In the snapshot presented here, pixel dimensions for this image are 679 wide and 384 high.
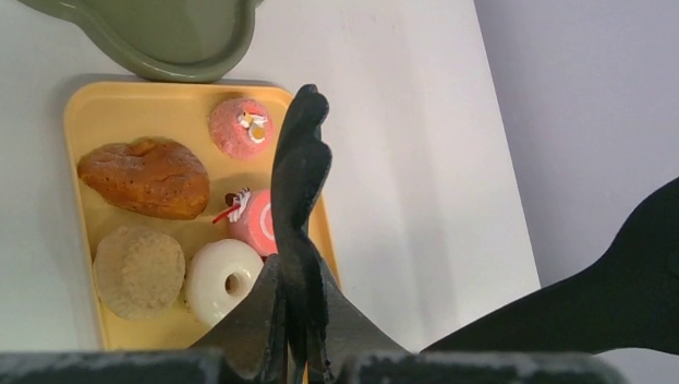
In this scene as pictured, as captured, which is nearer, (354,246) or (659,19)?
(354,246)

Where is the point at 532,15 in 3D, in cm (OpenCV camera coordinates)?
(29.5, -27.1, 75.3)

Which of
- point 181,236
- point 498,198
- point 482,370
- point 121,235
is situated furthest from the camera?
point 498,198

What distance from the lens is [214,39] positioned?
41.6cm

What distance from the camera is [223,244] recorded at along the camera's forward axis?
1.165 ft

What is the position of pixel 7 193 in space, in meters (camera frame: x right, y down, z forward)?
(-0.222, 0.001, 0.294)

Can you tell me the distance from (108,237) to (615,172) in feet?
2.208

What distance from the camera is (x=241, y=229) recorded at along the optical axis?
377 mm

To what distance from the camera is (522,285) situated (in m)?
0.703

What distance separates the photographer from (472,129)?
688 mm

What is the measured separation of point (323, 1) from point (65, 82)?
0.300 m

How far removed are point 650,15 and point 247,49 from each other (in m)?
0.536

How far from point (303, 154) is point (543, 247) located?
2.553ft

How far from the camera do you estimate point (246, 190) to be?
391mm

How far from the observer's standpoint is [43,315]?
11.58 inches

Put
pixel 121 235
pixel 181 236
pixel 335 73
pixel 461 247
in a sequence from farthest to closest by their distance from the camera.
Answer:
pixel 461 247, pixel 335 73, pixel 181 236, pixel 121 235

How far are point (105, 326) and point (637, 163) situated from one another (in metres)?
0.688

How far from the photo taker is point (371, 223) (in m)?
0.515

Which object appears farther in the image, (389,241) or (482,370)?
(389,241)

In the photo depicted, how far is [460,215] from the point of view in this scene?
629mm

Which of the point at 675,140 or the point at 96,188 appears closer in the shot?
the point at 96,188

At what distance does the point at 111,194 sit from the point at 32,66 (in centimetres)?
10.7

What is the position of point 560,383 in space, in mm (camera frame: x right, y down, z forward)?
(16, 14, 34)
